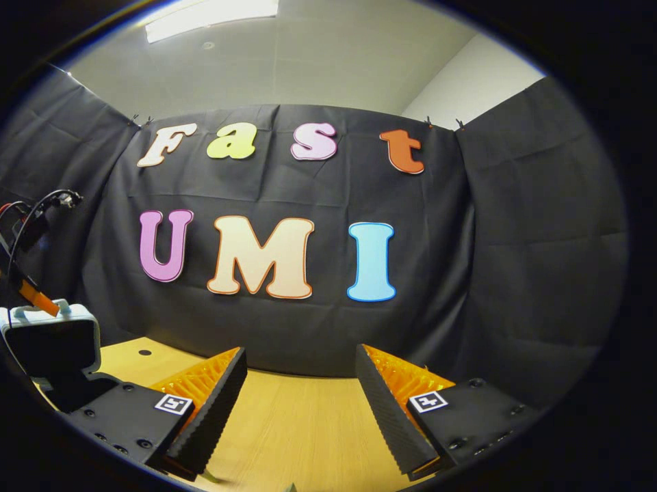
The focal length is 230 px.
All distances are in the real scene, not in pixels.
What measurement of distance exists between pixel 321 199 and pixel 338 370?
0.708 meters

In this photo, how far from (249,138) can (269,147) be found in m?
0.119

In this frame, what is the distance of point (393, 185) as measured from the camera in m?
0.828

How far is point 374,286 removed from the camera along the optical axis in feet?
2.368

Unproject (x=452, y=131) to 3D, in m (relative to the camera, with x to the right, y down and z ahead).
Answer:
(0.769, -0.772, 0.978)

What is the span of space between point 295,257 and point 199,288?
37.1 centimetres

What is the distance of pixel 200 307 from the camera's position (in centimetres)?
64.7

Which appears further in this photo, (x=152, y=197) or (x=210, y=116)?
(x=210, y=116)

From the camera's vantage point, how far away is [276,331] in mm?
663

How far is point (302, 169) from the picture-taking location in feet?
2.614

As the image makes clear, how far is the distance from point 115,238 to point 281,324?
2.891 feet

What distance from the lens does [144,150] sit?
74.8 centimetres

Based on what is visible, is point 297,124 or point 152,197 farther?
point 297,124

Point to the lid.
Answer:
(48, 338)

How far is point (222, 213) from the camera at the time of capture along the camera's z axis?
0.714 m

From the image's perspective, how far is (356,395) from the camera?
54.2cm

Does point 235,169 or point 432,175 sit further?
point 432,175

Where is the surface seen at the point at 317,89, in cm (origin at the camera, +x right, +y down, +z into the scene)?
(-5.3, -198.0, 183.8)
